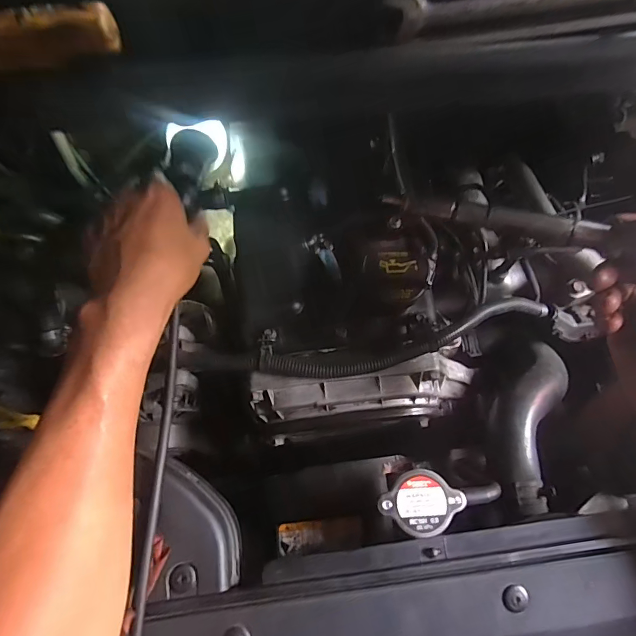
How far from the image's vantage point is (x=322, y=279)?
452 millimetres

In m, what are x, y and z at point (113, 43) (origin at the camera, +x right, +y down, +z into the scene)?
(-0.102, -0.137, 0.208)

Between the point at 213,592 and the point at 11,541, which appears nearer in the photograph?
the point at 11,541

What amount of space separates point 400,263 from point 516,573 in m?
0.256

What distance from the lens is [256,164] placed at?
0.479m

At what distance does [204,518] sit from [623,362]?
0.327m

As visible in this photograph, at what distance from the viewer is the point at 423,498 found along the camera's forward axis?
0.300 metres

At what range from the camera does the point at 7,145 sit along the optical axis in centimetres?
61.7

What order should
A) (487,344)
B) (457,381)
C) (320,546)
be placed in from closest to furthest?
1. (320,546)
2. (457,381)
3. (487,344)

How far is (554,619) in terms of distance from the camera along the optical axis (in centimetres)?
28.9

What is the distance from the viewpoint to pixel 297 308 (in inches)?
16.69

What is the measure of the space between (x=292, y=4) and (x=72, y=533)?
1.593 feet

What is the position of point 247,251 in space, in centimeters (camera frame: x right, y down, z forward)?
(-7.7, -7.4, 46.2)

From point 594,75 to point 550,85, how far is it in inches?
1.71

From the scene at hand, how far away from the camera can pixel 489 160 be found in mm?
519

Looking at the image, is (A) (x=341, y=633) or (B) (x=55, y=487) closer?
(B) (x=55, y=487)

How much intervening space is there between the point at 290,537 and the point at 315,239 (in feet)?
1.004

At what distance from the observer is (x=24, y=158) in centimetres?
63.4

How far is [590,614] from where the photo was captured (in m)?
0.289

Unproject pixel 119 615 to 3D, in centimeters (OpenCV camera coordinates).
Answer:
(-11.7, 17.7, 26.1)

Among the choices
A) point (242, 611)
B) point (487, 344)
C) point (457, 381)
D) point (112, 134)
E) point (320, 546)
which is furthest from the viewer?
point (112, 134)

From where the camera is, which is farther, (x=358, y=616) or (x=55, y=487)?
(x=358, y=616)

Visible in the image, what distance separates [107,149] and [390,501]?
708 mm
